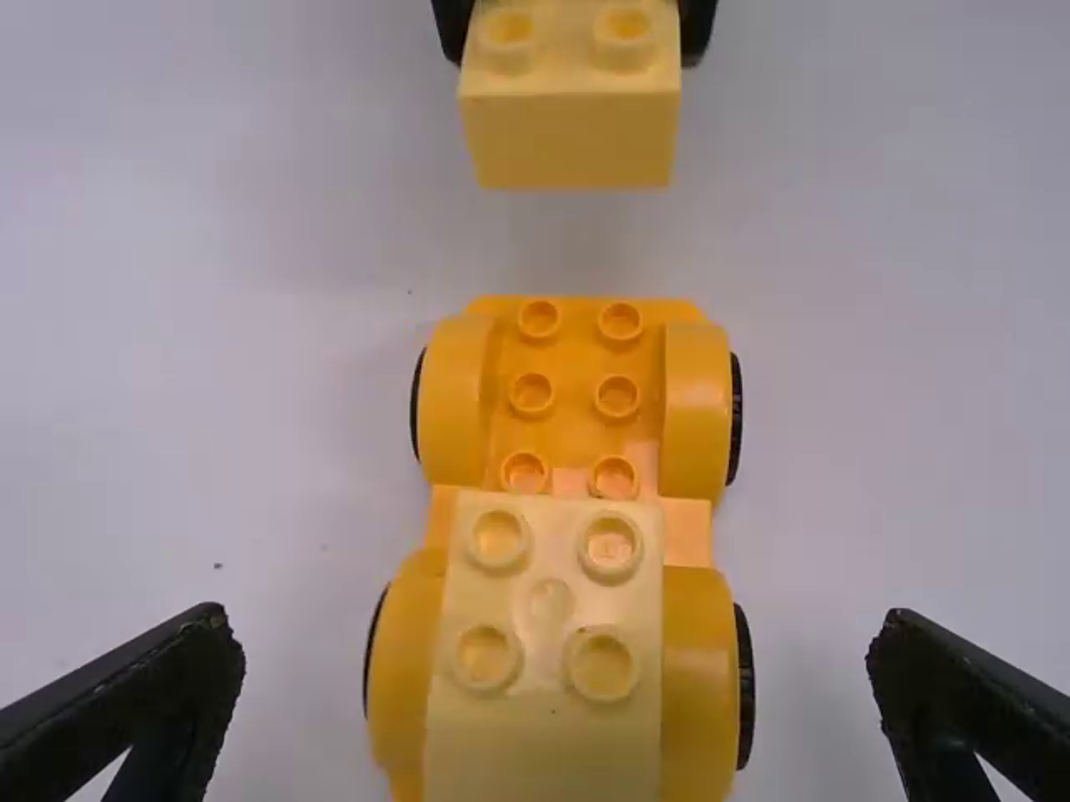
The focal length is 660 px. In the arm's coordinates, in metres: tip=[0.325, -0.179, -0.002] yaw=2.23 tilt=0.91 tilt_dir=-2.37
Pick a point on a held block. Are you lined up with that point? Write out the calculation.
Held block: at (570, 136)
Where the gripper would land if lowered straight down: (552, 644)
Error right in the image ≈ 0.007 m
Error up in the image ≈ 0.068 m
Image right, in the arm's axes = (cos(yaw), sin(yaw)) = (cos(2.23), sin(2.23)) = (-0.612, 0.790)
Image up, in the arm's axes = (-sin(yaw), cos(yaw)) = (-0.790, -0.612)
Move = error right × image right + error up × image up = 0.007 × (-0.612, 0.790) + 0.068 × (-0.790, -0.612) = (-0.058, -0.036) m
Target = tip + move = (0.325, -0.179) + (-0.058, -0.036) = (0.267, -0.215) m
Length of the move = √((-0.058)² + (-0.036)²) = 0.068 m
Lined up (within 0.02 m)? 0.068 ≥ 0.02, so no
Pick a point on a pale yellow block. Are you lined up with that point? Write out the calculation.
Pale yellow block: at (547, 736)
Where the gripper would land if lowered straight down: (552, 644)
Error right in the image ≈ -0.001 m
Error up in the image ≈ -0.012 m
Image right, in the arm's axes = (cos(yaw), sin(yaw)) = (cos(2.23), sin(2.23)) = (-0.612, 0.790)
Image up, in the arm's axes = (-sin(yaw), cos(yaw)) = (-0.790, -0.612)
Move = error right × image right + error up × image up = -0.001 × (-0.612, 0.790) + (-0.012) × (-0.790, -0.612) = (0.010, 0.007) m
Target = tip + move = (0.325, -0.179) + (0.010, 0.007) = (0.335, -0.172) m
Length of the move = √(0.010² + 0.007²) = 0.012 m
Lined up (within 0.02 m)? 0.012 < 0.02, so yes
